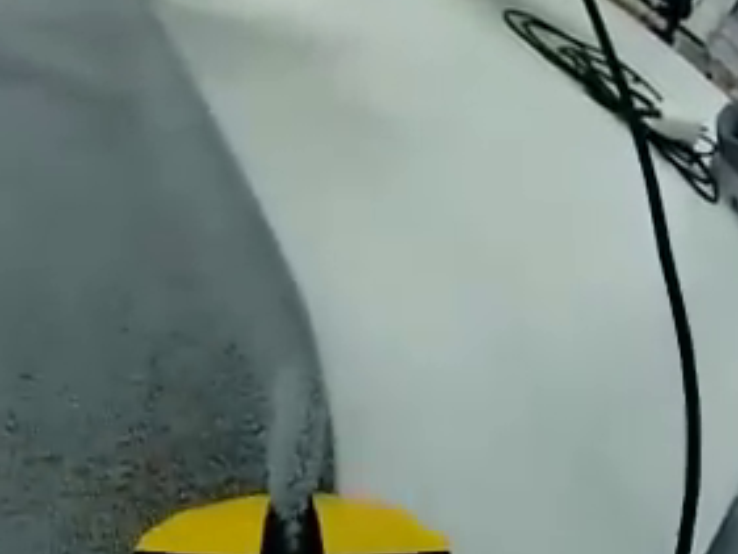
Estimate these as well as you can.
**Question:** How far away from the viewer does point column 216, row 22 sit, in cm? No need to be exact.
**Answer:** 28 cm.

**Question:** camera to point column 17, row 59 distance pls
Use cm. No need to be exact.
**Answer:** 18 cm.

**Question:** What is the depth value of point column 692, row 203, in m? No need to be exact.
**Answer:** 0.43 m.

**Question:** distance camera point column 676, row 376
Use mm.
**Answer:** 238 mm.

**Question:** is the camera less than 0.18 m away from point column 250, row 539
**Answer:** Yes.

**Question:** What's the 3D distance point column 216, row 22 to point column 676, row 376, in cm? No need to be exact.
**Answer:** 31 cm.

